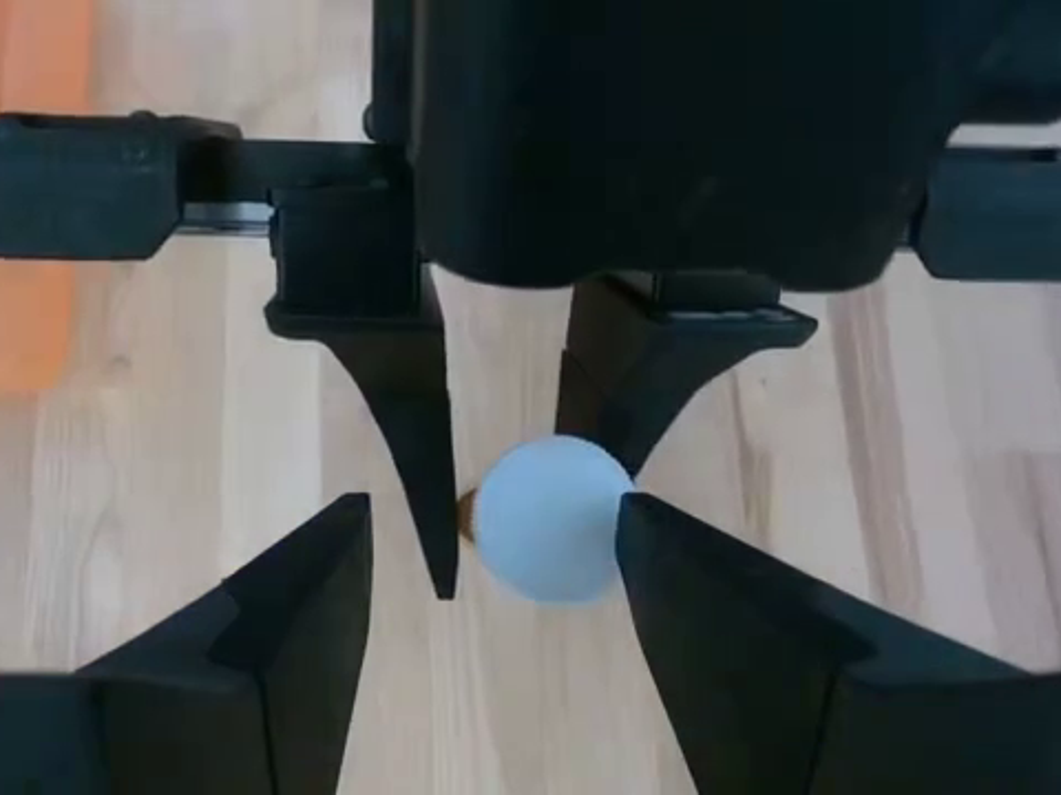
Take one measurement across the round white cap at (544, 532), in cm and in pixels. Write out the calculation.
True size ≈ 2.6 cm
Edges: (531, 600), (563, 435)
Size in the image = √((563 − 531)² + (600 − 435)²) = 168 px
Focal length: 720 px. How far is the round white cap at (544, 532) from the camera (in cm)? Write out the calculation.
Depth = focal length × true size ÷ size in the image = 720 × 2.6 ÷ 168 = 11.1 cm
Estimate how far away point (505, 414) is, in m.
0.33
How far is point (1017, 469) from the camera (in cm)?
30.2
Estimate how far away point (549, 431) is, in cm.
32.3
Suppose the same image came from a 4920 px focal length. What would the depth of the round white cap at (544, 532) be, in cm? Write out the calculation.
Depth = focal length × true size ÷ size in the image = 4920 × 2.6 ÷ 168 = 76.1 cm
